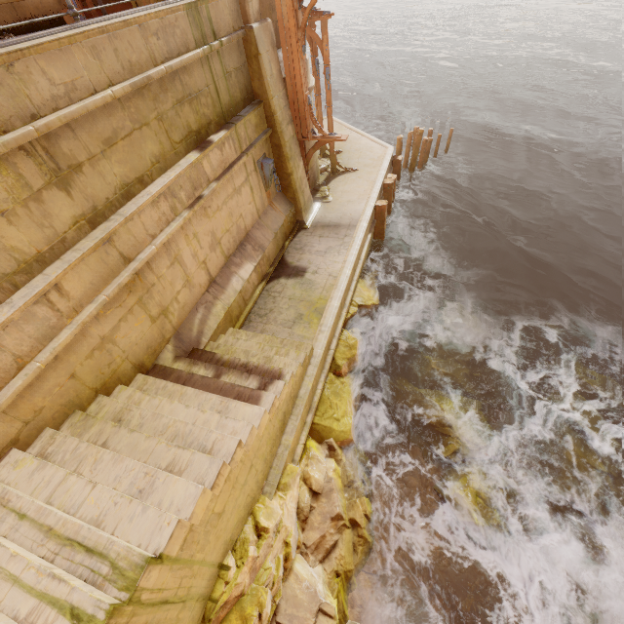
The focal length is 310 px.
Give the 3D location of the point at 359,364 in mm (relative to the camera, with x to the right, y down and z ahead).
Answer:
(1342, 1480, 8852)

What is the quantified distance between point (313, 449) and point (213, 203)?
604cm

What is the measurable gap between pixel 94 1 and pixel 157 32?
116 inches

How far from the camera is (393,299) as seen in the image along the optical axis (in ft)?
37.7

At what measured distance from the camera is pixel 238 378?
599 cm

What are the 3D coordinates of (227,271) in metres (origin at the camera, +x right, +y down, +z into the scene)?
(-2.16, -1.04, 7.98)

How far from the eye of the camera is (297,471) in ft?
20.4

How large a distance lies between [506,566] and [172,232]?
355 inches

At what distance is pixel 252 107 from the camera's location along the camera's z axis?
26.3 ft

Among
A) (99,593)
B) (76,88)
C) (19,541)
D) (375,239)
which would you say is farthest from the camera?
(375,239)

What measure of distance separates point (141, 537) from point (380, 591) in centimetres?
483

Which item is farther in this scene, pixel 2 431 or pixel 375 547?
pixel 375 547

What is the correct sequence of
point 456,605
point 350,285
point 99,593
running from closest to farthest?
1. point 99,593
2. point 456,605
3. point 350,285

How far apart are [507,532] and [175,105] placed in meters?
10.6

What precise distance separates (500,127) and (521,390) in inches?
758

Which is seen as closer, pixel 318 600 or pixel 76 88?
pixel 76 88

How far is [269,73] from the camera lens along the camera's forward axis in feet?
26.5

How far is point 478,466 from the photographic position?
279 inches

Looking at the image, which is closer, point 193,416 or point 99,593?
point 99,593

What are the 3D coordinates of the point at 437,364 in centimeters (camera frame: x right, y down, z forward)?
(357, 149, 888)

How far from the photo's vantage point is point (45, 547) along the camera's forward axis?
3131mm

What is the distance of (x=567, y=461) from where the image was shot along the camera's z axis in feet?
22.7

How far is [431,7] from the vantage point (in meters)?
55.5
